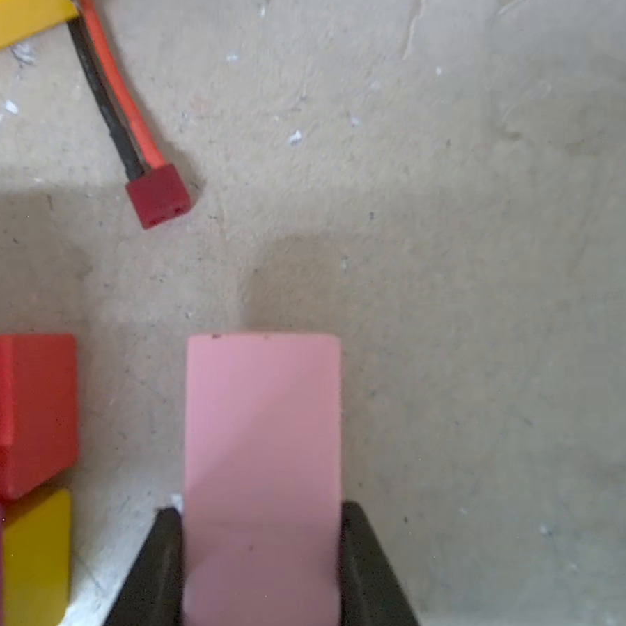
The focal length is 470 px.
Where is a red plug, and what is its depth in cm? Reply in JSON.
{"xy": [161, 200], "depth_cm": 11.6}
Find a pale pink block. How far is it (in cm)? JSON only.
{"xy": [262, 383], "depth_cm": 8.7}
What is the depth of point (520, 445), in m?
0.11
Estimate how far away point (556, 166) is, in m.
0.12
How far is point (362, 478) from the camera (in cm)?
11.3
